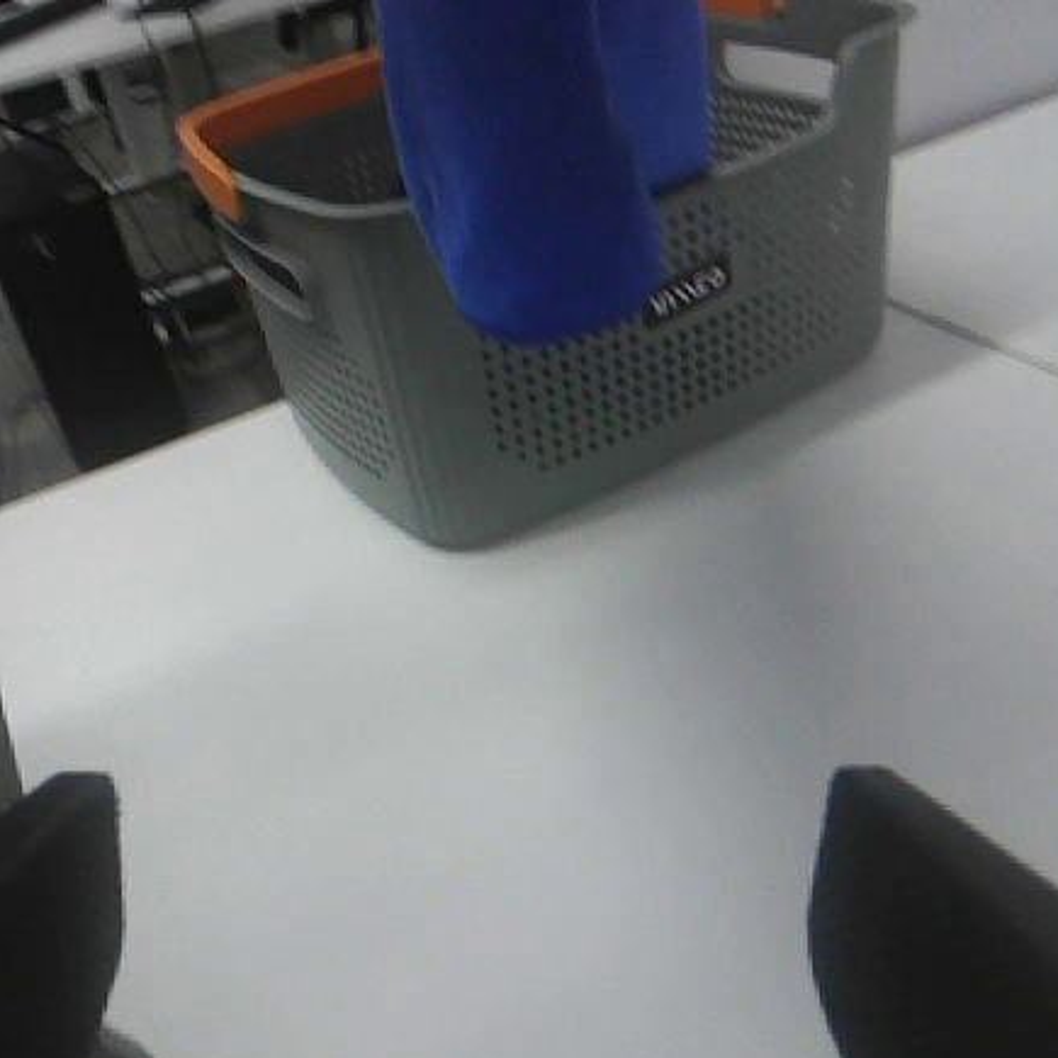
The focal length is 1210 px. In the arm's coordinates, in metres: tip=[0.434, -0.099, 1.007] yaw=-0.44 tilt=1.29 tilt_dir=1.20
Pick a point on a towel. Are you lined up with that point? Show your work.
Towel: at (529, 147)
Spot straight below the gripper: below the picture
Offset right in the picture ~ 0.016 m
Offset up in the picture ~ 0.260 m
Picture right, in the arm's axes = (cos(yaw), sin(yaw)) = (cos(-0.44), sin(-0.44)) = (0.905, -0.426)
Picture up, in the arm's axes = (-sin(yaw), cos(yaw)) = (0.426, 0.905)
Move = offset right * picture right + offset up * picture up = 0.016 * (0.905, -0.426) + 0.260 * (0.426, 0.905) = (0.125, 0.228) m
Goal = tip + move = (0.434, -0.099) + (0.125, 0.228) = (0.559, 0.129) m
Distance to move = sqrt(0.125**2 + 0.228**2) = 0.260 m
Lined up (within 0.02 m)? 0.260 >= 0.02, so no
